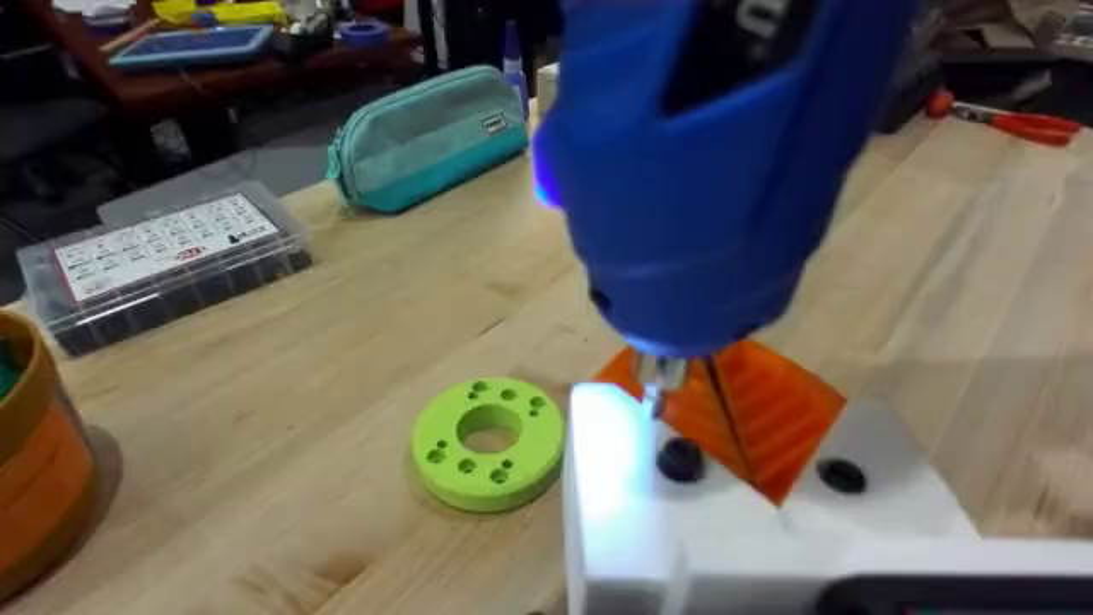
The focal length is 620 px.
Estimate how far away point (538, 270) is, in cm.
52.7
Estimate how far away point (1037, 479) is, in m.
0.353
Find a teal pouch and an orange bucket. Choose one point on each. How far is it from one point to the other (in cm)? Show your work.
Teal pouch: pixel (427, 127), depth ≈ 62.5 cm
Orange bucket: pixel (35, 479), depth ≈ 29.2 cm
Offset in the image plane ≈ 29.3 cm
Depth offset = 62.5 - 29.2 = 33.3 cm
Distance = sqrt(offset in the image plane^2 + depth offset^2) = sqrt(29.3^2 + 33.3^2) = 44.4 cm
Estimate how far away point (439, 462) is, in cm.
35.0
